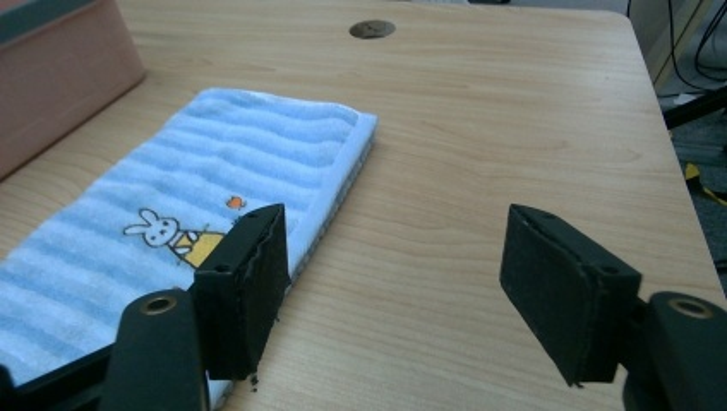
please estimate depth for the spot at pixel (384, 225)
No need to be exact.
8in
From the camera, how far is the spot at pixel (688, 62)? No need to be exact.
48in
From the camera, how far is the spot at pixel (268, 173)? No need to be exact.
9in
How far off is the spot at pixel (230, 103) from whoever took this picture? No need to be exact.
11in
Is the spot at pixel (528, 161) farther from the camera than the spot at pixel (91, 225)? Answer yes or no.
yes
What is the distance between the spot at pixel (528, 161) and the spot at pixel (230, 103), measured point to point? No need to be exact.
8in
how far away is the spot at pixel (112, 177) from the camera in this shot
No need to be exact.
9in
